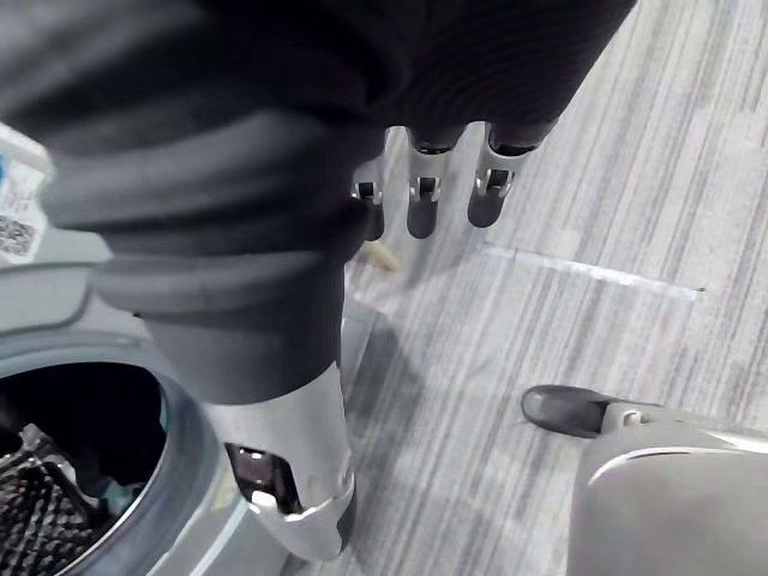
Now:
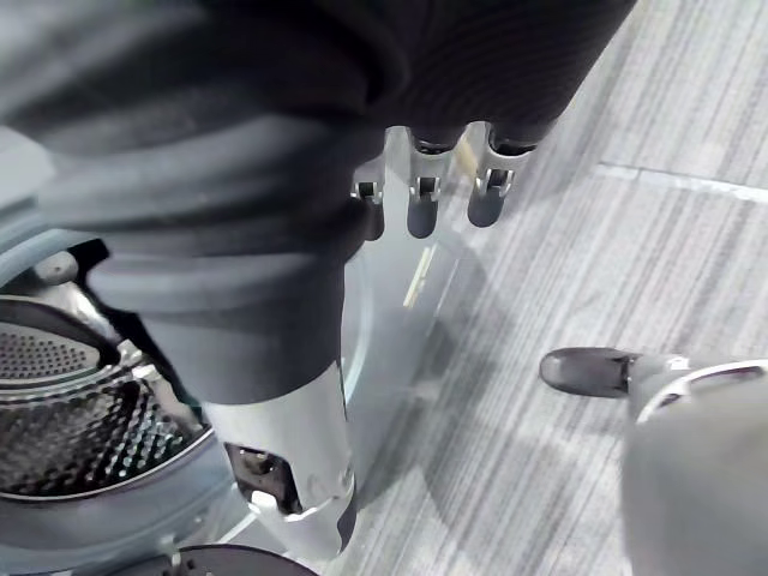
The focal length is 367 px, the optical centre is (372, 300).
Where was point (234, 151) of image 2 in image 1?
on the gripper
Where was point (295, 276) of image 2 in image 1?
on the gripper
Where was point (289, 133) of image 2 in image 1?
on the gripper
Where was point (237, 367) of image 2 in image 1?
on the gripper
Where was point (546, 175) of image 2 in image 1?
[443, 252]
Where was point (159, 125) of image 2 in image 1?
on the gripper
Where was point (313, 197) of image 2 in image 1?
on the gripper
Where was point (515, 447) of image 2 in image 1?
[429, 507]
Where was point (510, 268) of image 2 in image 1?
[417, 334]
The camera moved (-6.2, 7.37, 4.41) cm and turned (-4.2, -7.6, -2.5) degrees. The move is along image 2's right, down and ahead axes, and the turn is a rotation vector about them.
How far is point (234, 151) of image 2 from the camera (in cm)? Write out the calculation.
Match in image 1: it moves with the camera, so can't triangulate
Estimated depth ≈ 4.3 cm
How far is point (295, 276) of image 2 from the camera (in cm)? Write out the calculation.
Match in image 1: it moves with the camera, so can't triangulate
Estimated depth ≈ 5.2 cm
